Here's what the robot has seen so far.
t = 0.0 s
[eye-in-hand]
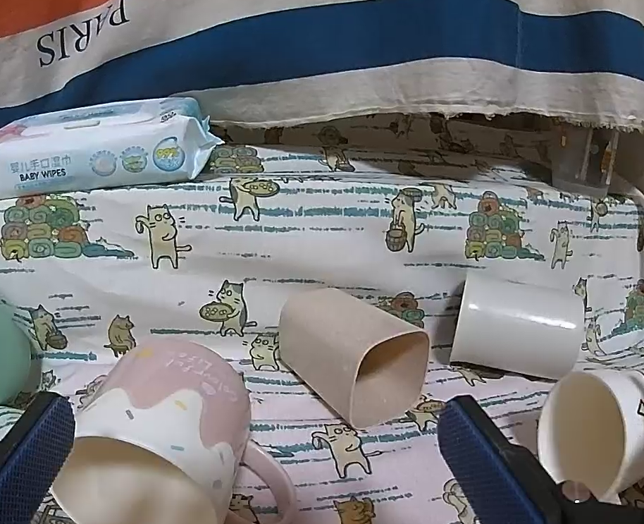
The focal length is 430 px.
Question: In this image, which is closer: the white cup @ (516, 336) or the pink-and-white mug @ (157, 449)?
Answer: pink-and-white mug

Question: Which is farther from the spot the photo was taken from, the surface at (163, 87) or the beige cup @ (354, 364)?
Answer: surface at (163, 87)

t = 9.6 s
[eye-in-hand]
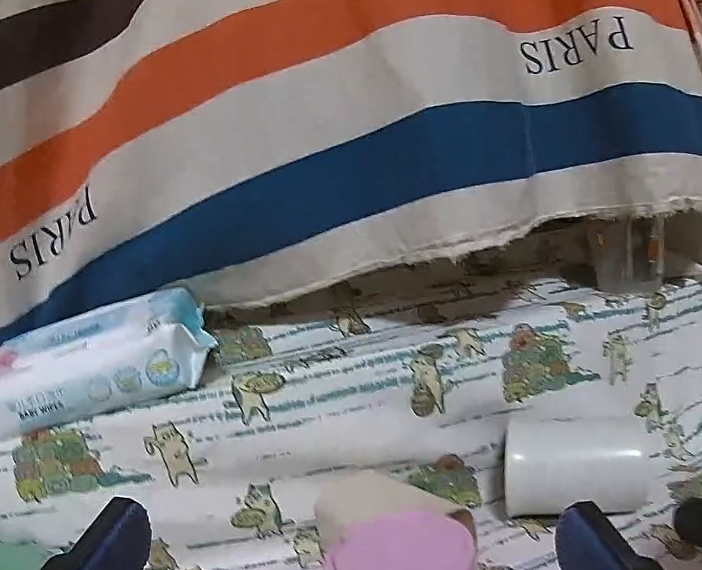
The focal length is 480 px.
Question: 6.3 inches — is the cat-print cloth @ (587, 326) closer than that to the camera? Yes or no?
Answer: no

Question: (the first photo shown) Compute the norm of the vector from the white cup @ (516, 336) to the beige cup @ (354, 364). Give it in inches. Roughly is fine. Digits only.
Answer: 6

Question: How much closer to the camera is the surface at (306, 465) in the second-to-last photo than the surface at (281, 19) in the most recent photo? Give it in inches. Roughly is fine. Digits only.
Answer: 4

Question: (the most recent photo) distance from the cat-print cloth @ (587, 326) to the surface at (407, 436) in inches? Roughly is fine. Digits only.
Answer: 8

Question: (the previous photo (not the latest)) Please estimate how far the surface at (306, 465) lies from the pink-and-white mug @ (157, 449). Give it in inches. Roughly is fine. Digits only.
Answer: 5

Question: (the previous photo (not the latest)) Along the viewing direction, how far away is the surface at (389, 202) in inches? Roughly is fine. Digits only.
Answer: 14

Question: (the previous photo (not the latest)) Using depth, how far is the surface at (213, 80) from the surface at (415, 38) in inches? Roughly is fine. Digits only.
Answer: 7

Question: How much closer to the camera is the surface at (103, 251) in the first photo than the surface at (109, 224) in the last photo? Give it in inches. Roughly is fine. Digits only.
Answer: 3

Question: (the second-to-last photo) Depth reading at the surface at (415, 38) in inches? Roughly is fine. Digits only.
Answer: 13

